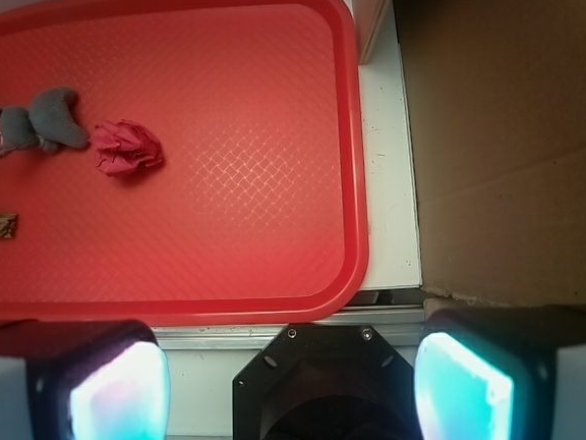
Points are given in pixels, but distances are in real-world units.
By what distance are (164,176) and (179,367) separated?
17.2 centimetres

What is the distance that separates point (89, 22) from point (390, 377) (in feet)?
1.402

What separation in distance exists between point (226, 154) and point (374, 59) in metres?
0.162

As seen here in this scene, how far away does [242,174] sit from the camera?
298mm

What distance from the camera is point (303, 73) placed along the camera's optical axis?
305mm

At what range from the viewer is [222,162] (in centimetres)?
29.8

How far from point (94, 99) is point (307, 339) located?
0.959 ft

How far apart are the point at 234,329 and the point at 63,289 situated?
0.161m

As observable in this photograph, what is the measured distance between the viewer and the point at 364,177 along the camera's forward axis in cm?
29.3

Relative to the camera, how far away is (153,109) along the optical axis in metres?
0.300

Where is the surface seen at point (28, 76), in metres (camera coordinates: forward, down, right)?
(0.300, -0.141, -0.259)

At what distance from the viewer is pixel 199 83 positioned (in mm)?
302

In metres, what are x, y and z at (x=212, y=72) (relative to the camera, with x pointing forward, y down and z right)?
(0.303, -0.136, -0.074)

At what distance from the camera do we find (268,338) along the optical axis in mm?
291

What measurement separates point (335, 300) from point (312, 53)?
0.223m

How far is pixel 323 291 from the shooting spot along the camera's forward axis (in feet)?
0.954

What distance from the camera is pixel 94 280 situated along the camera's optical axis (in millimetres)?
290

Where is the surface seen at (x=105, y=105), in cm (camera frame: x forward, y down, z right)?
(29.9, -10.7, -17.5)
